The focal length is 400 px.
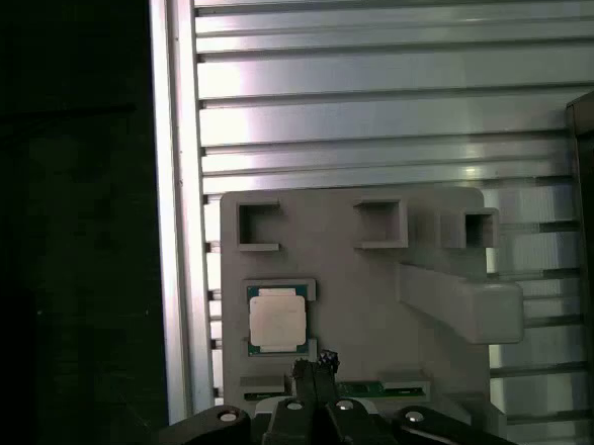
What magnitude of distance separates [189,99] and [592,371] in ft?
1.414

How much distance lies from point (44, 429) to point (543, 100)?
57.98 inches

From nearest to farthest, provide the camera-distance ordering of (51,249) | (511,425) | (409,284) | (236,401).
(409,284) → (236,401) → (511,425) → (51,249)

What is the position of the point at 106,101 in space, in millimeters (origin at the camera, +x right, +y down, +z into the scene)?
(-581, -370, 1202)

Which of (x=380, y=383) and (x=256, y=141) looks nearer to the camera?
(x=380, y=383)

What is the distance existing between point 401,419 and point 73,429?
1392 mm

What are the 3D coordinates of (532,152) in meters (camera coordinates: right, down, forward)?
(0.210, -0.063, 0.358)

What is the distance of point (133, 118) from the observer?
3.947 feet

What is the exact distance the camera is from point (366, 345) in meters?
0.325

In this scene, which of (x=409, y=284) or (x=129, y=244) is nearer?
(x=409, y=284)

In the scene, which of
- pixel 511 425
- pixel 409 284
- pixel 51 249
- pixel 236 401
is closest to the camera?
pixel 409 284

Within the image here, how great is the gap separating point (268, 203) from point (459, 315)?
0.159 metres

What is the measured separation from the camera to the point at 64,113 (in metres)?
1.200

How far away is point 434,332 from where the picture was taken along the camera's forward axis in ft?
1.035

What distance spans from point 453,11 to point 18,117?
4.272ft

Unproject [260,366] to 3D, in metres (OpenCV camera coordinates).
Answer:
(-0.029, 0.114, 0.317)

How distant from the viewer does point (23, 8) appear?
1.209 m

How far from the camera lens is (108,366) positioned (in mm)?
1182

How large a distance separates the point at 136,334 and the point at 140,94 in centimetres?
72.6

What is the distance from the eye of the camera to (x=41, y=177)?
1190 millimetres

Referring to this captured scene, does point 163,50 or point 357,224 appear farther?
point 163,50

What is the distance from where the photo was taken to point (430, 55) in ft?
1.228

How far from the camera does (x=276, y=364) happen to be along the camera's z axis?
0.316 metres
